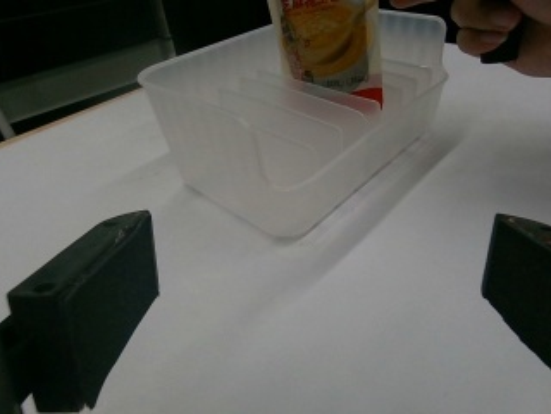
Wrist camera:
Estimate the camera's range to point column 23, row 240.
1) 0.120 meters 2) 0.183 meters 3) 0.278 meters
3
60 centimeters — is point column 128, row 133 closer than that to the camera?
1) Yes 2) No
1
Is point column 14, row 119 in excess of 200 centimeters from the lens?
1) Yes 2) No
2
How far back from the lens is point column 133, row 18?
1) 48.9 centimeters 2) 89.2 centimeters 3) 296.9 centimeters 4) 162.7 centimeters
4
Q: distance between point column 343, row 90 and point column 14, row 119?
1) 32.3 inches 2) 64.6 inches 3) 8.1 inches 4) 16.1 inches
2
